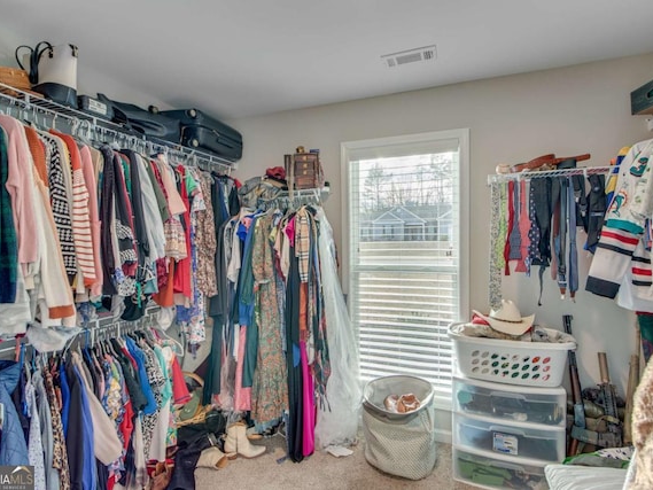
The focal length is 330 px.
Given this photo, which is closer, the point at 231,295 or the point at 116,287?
the point at 116,287

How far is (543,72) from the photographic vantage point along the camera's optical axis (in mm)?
2044

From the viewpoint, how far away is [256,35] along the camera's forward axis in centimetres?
168

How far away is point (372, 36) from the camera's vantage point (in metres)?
1.69

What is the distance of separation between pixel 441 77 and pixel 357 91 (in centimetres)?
56

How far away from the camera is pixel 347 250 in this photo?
8.32 feet

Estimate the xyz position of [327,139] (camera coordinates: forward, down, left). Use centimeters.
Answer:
(259, -82, -1)

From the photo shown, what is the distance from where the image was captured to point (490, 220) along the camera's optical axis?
6.87ft

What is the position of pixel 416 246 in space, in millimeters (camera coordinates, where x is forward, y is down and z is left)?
(2378, 8, -641)

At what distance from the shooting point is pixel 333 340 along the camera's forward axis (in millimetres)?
2187

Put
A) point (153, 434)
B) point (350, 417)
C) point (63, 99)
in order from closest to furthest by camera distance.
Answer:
point (63, 99) → point (153, 434) → point (350, 417)

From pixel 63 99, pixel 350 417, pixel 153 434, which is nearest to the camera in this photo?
pixel 63 99

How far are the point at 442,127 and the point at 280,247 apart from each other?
4.53ft

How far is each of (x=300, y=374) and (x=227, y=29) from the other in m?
2.02

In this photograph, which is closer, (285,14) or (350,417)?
(285,14)

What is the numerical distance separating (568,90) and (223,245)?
94.0 inches

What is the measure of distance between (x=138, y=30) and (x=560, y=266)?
2479 mm

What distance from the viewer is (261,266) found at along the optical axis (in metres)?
2.22

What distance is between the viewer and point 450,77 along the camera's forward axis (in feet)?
7.02

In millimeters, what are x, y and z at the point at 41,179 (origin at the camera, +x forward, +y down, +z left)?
(1311, -258, 1120)

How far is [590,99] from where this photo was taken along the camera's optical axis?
1.96 m

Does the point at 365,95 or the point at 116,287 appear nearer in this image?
the point at 116,287

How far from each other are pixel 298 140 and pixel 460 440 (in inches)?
91.7
